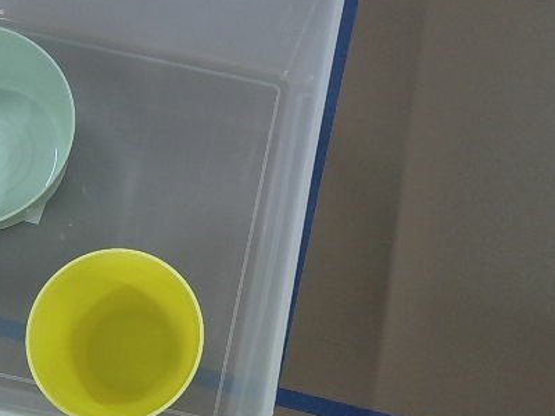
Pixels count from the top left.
Depth to the point at (10,219), please.
a. 53 centimeters b. 33 centimeters c. 13 centimeters d. 21 centimeters
=> b
Compute the depth of the point at (115,200) in camera coordinates.
a. 38 centimeters b. 24 centimeters
=> a
What's the camera's distance to the point at (232,283)?
a. 37 centimeters b. 62 centimeters c. 13 centimeters d. 22 centimeters
=> a
